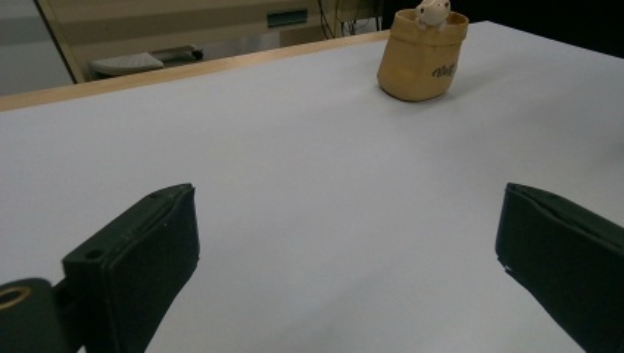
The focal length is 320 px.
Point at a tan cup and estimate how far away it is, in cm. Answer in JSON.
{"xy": [421, 55], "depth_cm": 31.2}
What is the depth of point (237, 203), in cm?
21.8
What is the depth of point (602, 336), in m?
0.065
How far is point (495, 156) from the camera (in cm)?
27.0
